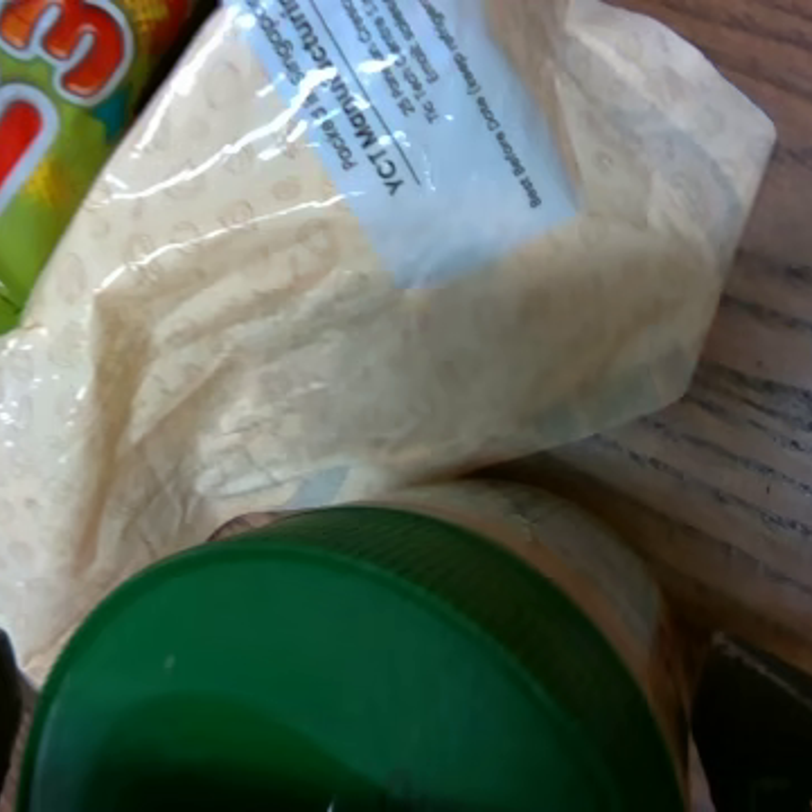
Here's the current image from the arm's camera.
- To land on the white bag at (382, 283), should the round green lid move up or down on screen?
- up
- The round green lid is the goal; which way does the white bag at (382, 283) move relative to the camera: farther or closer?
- closer
